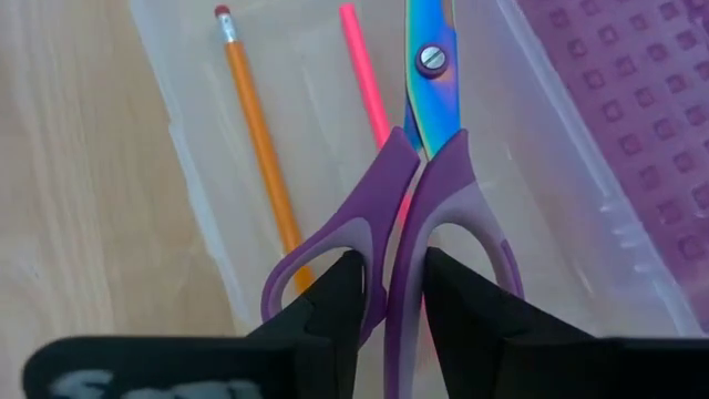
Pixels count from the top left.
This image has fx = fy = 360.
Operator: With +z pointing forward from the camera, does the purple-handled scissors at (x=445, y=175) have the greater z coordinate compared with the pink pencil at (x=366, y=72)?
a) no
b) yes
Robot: a
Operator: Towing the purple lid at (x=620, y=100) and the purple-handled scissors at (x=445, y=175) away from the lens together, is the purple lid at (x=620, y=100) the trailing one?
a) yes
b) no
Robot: b
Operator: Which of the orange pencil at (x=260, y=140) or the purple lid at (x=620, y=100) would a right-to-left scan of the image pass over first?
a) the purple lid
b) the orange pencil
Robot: a
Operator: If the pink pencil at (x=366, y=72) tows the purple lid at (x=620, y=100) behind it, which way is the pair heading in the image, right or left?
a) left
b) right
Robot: a
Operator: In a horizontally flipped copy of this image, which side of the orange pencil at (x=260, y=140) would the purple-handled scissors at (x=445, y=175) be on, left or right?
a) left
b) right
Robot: a
